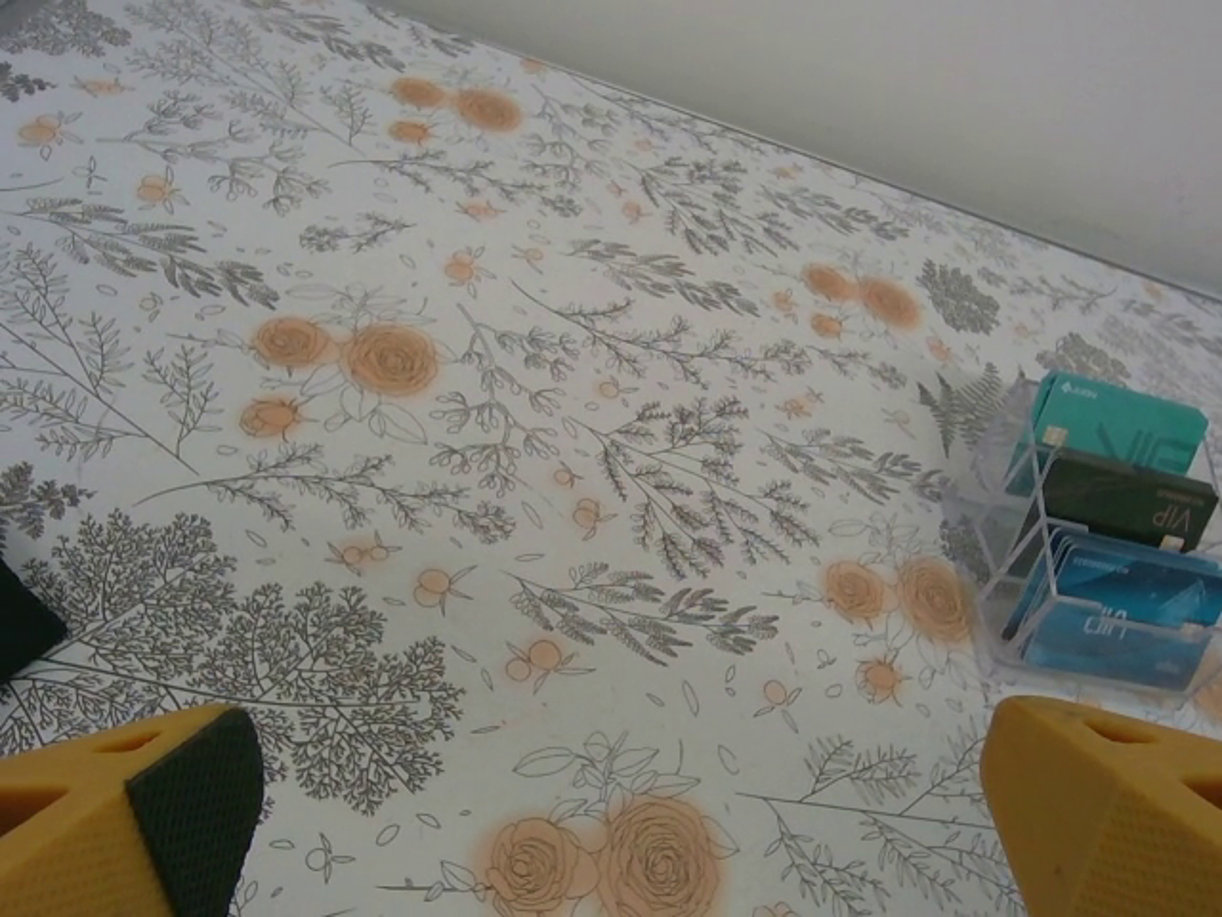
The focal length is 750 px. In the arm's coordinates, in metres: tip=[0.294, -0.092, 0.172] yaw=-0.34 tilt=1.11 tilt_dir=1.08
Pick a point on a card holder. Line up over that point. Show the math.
Card holder: pixel (1072, 640)
Spot straight below the gripper: (458, 899)
Gap right in the picture ≈ 0.241 m
Gap up in the picture ≈ 0.097 m
Picture right, in the arm's axes = (cos(yaw), sin(yaw)) = (cos(-0.34), sin(-0.34)) = (0.943, -0.333)
Picture up, in the arm's axes = (-sin(yaw), cos(yaw)) = (0.333, 0.943)
Move = gap right × picture right + gap up × picture up = 0.241 × (0.943, -0.333) + 0.097 × (0.333, 0.943) = (0.260, 0.011) m
Target = tip + move = (0.294, -0.092) + (0.260, 0.011) = (0.554, -0.081) m
Distance to move = √(0.260² + 0.011²) = 0.260 m
Already lined up (within 0.02 m)? 0.260 ≥ 0.02, so no
